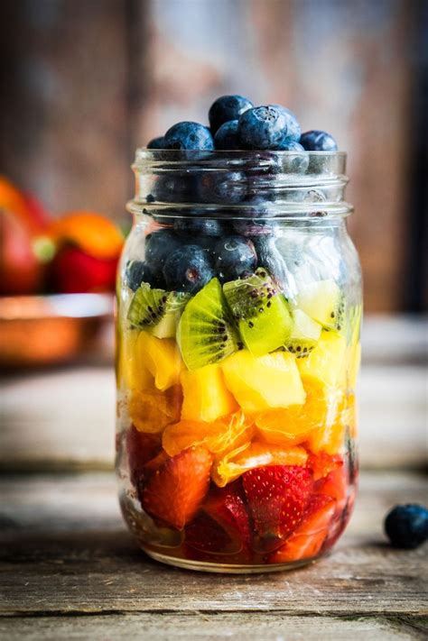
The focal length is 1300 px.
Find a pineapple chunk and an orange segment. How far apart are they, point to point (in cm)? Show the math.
Pineapple chunk: at (264, 380), depth ≈ 42.3 cm
Orange segment: at (255, 460), depth ≈ 42.9 cm
Gap across the image ≈ 2.7 cm
Depth gap = 42.9 - 42.3 = 0.6 cm
Distance = sqrt(gap across the image^2 + depth gap^2) = sqrt(2.7^2 + 0.6^2) = 2.8 cm
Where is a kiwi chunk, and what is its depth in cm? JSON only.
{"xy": [207, 328], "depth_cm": 42.3}
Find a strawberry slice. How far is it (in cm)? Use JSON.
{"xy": [178, 487], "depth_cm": 43.2}
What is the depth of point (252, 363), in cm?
42.4
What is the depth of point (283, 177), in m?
0.437
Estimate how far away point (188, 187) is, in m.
0.440
